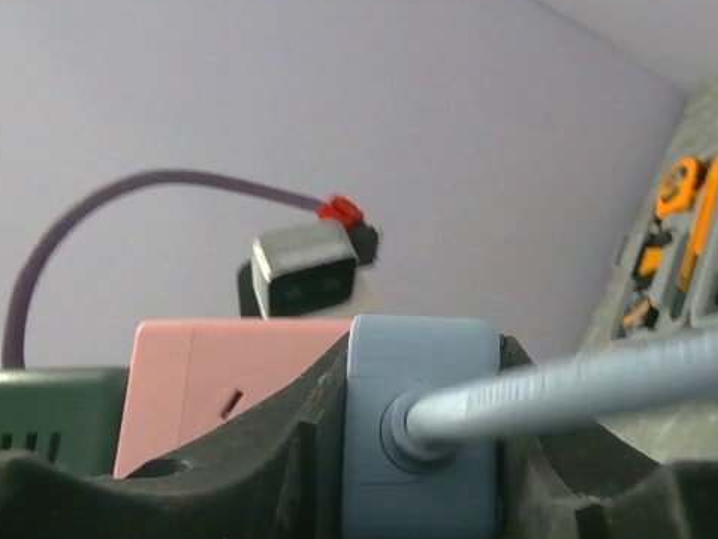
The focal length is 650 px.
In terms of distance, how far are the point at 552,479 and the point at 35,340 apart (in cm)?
72.9

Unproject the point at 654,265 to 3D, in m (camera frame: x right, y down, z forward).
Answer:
(0.276, -0.003, 0.573)

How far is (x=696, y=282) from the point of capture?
1.563ft

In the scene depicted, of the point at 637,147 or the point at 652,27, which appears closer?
the point at 652,27

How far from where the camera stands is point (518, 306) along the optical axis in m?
0.736

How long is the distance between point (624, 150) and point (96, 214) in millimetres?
595

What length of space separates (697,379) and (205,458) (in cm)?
5.6

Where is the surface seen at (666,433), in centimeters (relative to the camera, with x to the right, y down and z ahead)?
(23.6, 12.6, 47.0)

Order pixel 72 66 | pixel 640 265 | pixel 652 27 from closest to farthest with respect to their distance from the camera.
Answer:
1. pixel 640 265
2. pixel 652 27
3. pixel 72 66

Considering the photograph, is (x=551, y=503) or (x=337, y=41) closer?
(x=551, y=503)

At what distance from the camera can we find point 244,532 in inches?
2.73

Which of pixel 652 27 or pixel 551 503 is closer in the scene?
pixel 551 503

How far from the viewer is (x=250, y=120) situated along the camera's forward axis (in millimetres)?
732

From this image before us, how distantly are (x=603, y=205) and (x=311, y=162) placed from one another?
0.344 m

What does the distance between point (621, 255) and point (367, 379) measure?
61.0 centimetres

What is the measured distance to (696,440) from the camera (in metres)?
0.430

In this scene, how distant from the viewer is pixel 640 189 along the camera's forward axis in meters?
0.744

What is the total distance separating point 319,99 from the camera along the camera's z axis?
735mm

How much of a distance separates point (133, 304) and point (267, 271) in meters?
0.466

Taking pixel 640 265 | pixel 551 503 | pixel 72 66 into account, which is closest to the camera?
pixel 551 503

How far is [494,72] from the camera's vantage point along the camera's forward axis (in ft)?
2.436

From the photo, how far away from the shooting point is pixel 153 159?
2.385 ft

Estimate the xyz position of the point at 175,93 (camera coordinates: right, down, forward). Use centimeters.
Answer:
(-19.3, -18.9, 72.9)
